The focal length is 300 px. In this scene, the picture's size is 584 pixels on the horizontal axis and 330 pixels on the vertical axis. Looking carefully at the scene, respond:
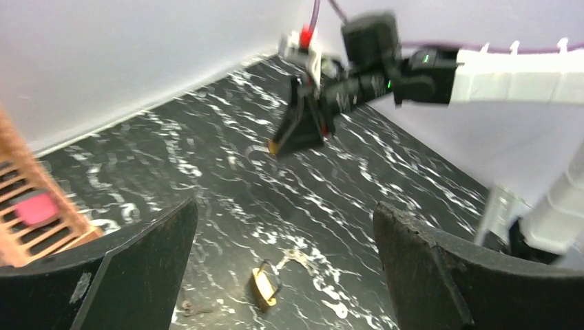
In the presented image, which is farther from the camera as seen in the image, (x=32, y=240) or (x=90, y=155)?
(x=90, y=155)

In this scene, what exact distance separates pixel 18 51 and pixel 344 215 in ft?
1.943

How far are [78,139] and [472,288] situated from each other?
2.133ft

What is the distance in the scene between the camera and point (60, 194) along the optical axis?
402mm

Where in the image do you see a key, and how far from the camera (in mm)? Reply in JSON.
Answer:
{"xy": [189, 308], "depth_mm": 428}

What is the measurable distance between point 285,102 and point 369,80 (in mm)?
379

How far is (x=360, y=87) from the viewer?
42.6 cm

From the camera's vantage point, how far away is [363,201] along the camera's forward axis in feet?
2.095

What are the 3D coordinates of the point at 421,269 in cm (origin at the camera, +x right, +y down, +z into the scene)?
(4.3, 3.2, 9.4)

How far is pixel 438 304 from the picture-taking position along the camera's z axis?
8.4 cm

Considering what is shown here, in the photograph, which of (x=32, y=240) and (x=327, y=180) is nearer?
(x=32, y=240)

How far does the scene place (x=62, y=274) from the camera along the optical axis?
61 millimetres

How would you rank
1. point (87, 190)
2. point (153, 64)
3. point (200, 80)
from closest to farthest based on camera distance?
1. point (87, 190)
2. point (153, 64)
3. point (200, 80)

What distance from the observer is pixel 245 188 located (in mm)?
579

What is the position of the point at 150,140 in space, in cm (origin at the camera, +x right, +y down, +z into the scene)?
(-27.0, -5.4, 59.0)

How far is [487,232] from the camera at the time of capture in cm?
67.5

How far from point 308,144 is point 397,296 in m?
0.358

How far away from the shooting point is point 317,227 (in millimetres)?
569
